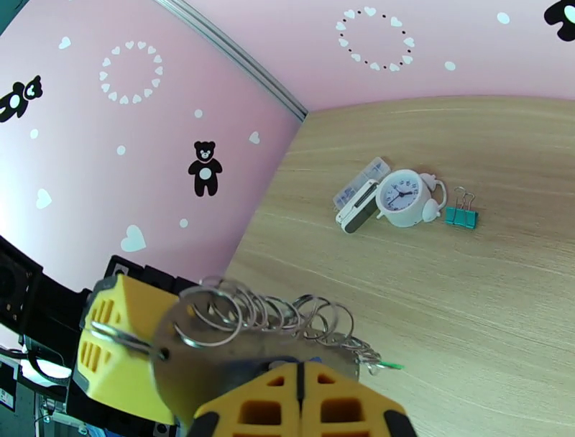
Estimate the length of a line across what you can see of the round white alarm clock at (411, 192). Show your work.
Physical size: about 9.0 cm
Opposite edges: (411, 169), (411, 226)
Apparent size = 226 - 169 = 57 px
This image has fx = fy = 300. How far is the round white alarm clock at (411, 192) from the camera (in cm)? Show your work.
Distance = focal length * physical size / apparent size = 300 * 9.0 / 57 = 47.4 cm
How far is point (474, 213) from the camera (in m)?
0.375
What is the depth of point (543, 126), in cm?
34.7
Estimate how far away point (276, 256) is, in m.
0.653
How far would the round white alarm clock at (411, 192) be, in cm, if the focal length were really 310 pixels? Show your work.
Distance = focal length * physical size / apparent size = 310 * 9.0 / 57 = 48.9 cm
